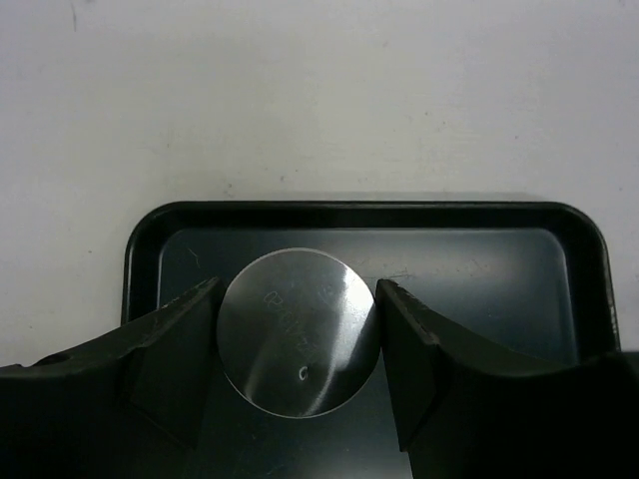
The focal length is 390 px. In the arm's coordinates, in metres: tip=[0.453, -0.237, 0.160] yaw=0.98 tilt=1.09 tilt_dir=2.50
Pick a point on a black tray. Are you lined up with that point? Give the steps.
Black tray: at (517, 271)
Going straight down, the gripper lands at: (299, 288)
Error right in the image ≈ 0.175 m
Error up in the image ≈ 0.026 m
Image right, in the arm's axes = (cos(yaw), sin(yaw)) = (cos(0.98), sin(0.98)) = (0.557, 0.830)
Image up, in the arm's axes = (-sin(yaw), cos(yaw)) = (-0.830, 0.557)
Move = error right × image right + error up × image up = 0.175 × (0.557, 0.830) + 0.026 × (-0.830, 0.557) = (0.076, 0.160) m
Goal = tip + move = (0.453, -0.237) + (0.076, 0.160) = (0.529, -0.077) m
Length of the move = √(0.076² + 0.160²) = 0.177 m
Lined up (within 0.02 m)? 0.177 ≥ 0.02, so no
